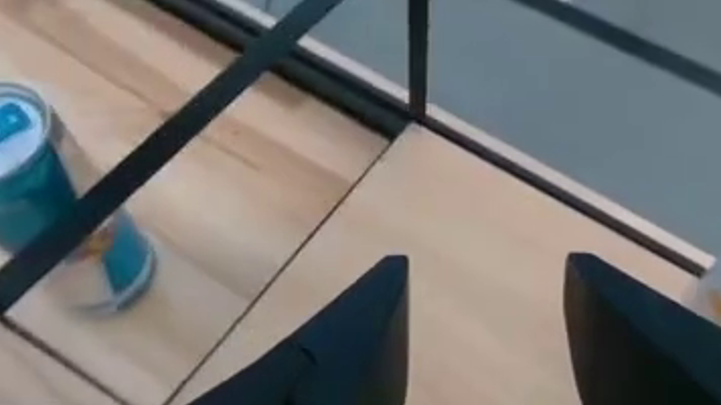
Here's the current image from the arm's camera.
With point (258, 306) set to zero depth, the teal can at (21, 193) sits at -0.050 m.
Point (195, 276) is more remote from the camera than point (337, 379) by 0.317 m.
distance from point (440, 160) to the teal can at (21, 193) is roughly 0.197 m
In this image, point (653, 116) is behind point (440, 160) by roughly 1.089 m.
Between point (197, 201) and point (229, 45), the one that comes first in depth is point (197, 201).
